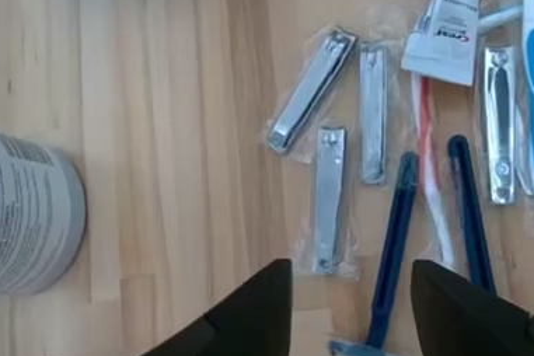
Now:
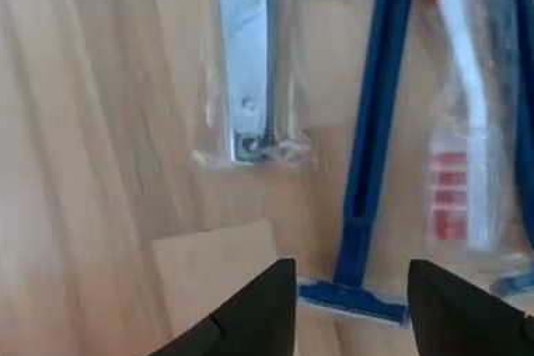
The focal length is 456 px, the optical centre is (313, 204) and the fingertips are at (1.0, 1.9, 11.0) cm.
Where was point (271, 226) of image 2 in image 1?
[331, 312]
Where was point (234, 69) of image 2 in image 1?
[319, 220]
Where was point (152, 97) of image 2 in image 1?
[274, 233]
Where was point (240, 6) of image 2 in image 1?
[325, 190]
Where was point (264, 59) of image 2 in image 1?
[335, 216]
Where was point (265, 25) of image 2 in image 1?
[338, 199]
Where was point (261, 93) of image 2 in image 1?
[332, 235]
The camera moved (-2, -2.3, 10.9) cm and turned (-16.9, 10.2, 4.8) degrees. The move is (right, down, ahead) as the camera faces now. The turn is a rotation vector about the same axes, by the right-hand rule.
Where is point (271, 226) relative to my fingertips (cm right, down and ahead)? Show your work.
Same point in image 1: (331, 312)
Lens distortion: small
Without the rotation = (331, 312) rotated by (16.9, -10.2, -4.8) degrees = (253, 177)
Disparity in y = 177 - 226 = -49 px
Pixels from centre = 177 - 204 = -27 px
Depth = (focal length · move down - pixels from centre · move ahead) / disparity = (456 · (-2.3) - (-27) · 10.9) / (-49) = (-1048.8 - (-294.3)) / (-49) = -754.5 / (-49) = 15.4 cm
Right of the camera = (x - centre x) · depth / focal length = (271 - 313) · 15.4 / 456 = -1.4 cm
Down from the camera = (y - centre y) · depth / focal length = (226 - 204) · 15.4 / 456 = 0.7 cm
Offset = (right, down, depth) - fingertips = (-1.4, 0.7, 15.4) - (1.0, 1.9, 11.0) = (-2.4, -1.2, 4.4) cm
Would closing now pinch that exact spot? no
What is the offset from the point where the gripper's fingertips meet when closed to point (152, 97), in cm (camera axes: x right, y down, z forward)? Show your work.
Same point in image 1: (274, 233)
Lens distortion: small, but the shift is too small to rely on once the turn is undone
Depth ≈ 14.3 cm
Right of the camera = (x - centre x) · depth / focal length = (152 - 313) · 14.3 / 456 = -5.0 cm
Down from the camera = (y - centre y) · depth / focal length = (97 - 204) · 14.3 / 456 = -3.4 cm
Offset = (right, down, depth) - fingertips = (-5.0, -3.4, 14.3) - (1.0, 1.9, 11.0) = (-6.0, -5.3, 3.3) cm
Would closing now pinch that exact spot? no
